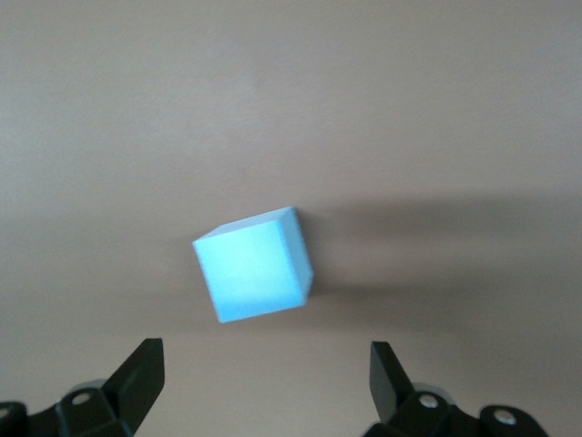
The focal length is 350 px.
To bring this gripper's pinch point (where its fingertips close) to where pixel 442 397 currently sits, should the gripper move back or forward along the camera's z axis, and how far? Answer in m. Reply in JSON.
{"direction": "back", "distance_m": 0.058}

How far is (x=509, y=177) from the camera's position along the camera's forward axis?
0.831 feet

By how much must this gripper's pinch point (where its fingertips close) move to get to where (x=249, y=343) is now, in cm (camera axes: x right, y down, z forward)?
(-2.7, 4.7, 14.1)

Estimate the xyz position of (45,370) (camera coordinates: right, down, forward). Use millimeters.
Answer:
(-240, 145, 337)

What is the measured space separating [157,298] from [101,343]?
0.252 feet

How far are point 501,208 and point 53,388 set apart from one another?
17.01 inches

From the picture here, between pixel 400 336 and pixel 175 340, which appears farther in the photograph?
pixel 175 340

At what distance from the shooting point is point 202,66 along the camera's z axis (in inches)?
10.51

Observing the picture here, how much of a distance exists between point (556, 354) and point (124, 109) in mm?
393

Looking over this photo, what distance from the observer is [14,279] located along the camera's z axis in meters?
0.323

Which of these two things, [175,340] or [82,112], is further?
[175,340]

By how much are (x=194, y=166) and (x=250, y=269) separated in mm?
106

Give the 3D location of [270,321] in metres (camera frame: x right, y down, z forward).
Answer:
(-0.019, 0.086, 0.298)

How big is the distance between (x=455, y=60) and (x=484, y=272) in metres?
0.157

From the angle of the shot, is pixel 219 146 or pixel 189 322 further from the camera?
pixel 189 322

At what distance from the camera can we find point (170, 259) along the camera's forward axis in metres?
0.300

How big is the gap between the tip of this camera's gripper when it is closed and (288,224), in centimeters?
10.2

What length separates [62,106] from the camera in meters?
0.287

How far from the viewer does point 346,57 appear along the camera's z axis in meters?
0.253

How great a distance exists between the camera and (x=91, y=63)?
277 millimetres

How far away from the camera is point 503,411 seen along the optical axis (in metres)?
0.097

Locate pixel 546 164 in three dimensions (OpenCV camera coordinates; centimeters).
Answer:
(18.0, -4.0, 24.8)

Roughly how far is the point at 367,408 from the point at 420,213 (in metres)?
0.174

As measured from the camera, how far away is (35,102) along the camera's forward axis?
0.948 feet

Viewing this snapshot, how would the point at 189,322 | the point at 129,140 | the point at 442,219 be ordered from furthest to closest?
the point at 189,322, the point at 129,140, the point at 442,219

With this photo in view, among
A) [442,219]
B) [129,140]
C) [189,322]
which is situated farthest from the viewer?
[189,322]

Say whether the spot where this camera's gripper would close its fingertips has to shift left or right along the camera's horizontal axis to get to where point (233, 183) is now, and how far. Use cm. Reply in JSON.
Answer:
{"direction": "left", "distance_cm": 3.7}
